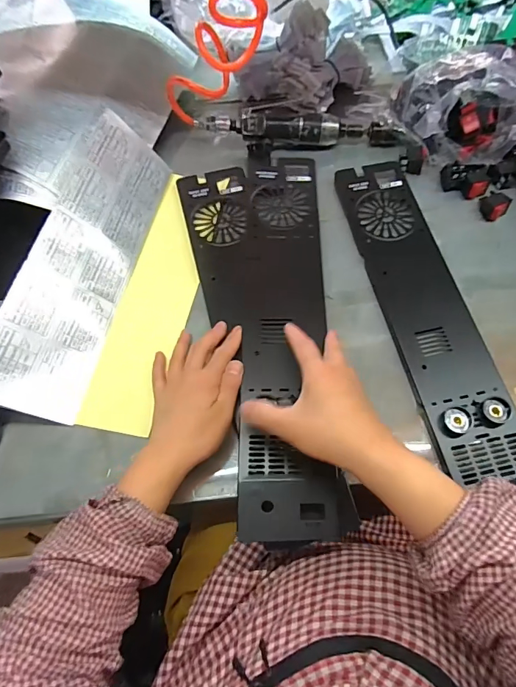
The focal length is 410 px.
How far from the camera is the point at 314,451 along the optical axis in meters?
0.325

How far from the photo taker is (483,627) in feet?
0.869

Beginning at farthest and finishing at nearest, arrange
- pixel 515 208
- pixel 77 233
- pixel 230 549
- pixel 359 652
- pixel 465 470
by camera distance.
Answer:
pixel 515 208, pixel 77 233, pixel 230 549, pixel 465 470, pixel 359 652

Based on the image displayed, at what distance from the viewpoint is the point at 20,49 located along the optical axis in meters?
0.605

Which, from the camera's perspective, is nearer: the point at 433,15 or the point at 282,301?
the point at 282,301

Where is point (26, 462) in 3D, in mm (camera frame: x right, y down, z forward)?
(-244, 129, 447)

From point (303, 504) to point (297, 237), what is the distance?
328 mm

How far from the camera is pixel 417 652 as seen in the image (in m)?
0.299

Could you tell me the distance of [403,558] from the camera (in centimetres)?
37.8

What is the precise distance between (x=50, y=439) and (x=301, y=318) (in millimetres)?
305

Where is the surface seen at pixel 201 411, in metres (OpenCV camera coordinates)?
(-0.054, 0.068, 0.403)

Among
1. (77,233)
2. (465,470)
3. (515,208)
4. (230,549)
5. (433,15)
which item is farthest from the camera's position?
(433,15)

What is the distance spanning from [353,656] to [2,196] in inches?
23.82

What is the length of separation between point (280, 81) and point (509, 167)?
1.221ft

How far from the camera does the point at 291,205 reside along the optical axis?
1.856 ft

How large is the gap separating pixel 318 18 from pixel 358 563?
0.727 meters

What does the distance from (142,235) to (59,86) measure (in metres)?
0.228

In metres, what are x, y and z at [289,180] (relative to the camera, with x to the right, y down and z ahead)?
(0.047, -0.220, 0.584)

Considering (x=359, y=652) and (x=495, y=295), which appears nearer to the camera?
(x=359, y=652)

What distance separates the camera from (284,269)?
0.515m

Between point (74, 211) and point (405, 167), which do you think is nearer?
point (74, 211)

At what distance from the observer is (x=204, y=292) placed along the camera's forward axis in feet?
1.720

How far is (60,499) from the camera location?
43.4 centimetres
